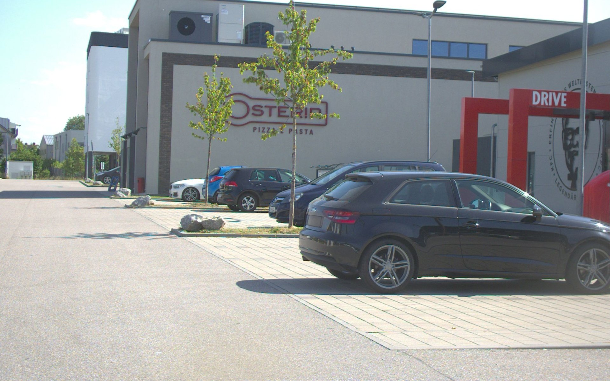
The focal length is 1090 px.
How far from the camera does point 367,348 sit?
882 cm

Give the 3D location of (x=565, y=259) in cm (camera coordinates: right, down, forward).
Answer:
(312, 86, 1290)

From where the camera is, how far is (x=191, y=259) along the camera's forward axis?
17.1 meters

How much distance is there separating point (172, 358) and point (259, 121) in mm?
41233

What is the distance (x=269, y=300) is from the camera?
39.0ft

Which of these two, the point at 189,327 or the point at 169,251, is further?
the point at 169,251

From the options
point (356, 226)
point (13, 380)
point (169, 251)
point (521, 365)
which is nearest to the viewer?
point (13, 380)

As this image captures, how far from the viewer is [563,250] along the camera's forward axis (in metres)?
12.9

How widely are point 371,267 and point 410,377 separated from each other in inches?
186

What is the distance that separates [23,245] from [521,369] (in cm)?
1354

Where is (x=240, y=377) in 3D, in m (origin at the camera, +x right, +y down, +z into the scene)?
(-0.44, 1.33, 7.61)

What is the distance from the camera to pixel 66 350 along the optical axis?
28.6ft

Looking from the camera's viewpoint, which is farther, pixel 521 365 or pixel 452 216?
pixel 452 216

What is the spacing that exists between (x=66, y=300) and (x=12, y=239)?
34.0 feet

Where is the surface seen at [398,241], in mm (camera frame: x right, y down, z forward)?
(1115, 637, 12703)

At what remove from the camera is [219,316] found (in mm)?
10724

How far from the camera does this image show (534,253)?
12717 millimetres

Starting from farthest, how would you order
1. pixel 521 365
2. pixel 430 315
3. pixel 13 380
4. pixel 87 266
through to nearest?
pixel 87 266
pixel 430 315
pixel 521 365
pixel 13 380

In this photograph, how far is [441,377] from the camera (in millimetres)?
7710

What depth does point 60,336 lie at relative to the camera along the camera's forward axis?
31.2 ft

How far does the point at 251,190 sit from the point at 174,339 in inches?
996

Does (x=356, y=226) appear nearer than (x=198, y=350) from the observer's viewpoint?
No

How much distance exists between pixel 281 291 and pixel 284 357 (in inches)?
171
